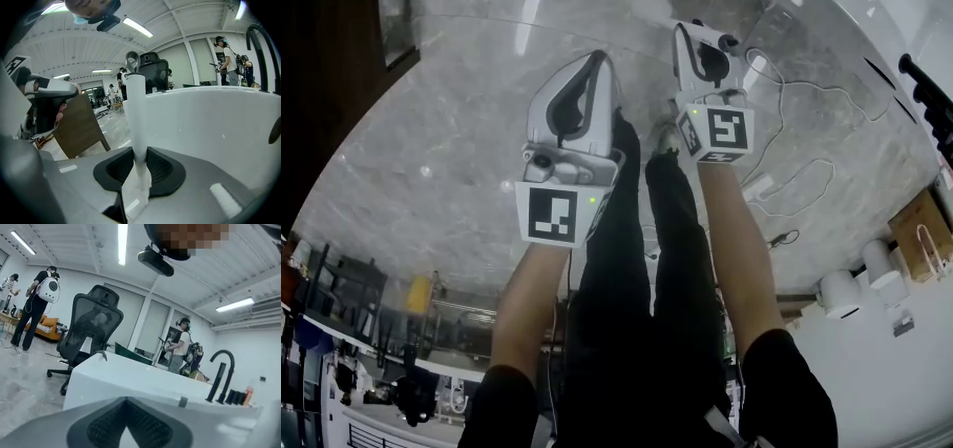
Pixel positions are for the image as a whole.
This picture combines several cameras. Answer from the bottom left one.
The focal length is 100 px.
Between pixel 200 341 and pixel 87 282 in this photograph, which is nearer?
pixel 87 282

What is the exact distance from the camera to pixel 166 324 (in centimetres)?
367.6

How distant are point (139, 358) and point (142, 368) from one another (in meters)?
1.700

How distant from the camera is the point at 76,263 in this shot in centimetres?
282.7

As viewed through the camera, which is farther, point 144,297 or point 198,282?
point 144,297

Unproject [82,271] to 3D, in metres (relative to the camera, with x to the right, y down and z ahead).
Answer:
(-1.902, -2.311, 2.934)

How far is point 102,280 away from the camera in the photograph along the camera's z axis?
3.263 meters

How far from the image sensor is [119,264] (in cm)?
272.8

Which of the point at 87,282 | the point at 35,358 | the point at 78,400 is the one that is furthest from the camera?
the point at 87,282

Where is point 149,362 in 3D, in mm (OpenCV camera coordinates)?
(260, 708, 2739)

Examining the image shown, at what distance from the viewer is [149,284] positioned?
3.365m

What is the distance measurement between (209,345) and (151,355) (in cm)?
251.8

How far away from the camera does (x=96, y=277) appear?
126.77 inches

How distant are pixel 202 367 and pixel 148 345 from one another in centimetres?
236.3

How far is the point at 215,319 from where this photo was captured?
148.09 inches

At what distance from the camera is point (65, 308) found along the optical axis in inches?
113.85

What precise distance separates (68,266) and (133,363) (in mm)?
4161

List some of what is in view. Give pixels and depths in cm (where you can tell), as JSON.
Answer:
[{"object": "bathtub", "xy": [127, 376]}, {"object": "black office chair", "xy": [89, 331], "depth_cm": 90.1}]
